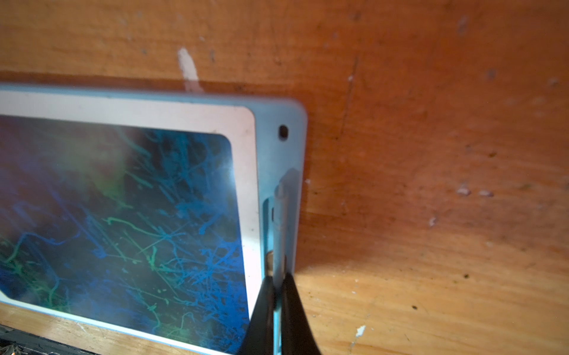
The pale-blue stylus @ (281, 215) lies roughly 4.1 cm from the fingertips.
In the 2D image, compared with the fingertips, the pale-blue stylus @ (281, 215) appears higher.
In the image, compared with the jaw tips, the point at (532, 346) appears lower.
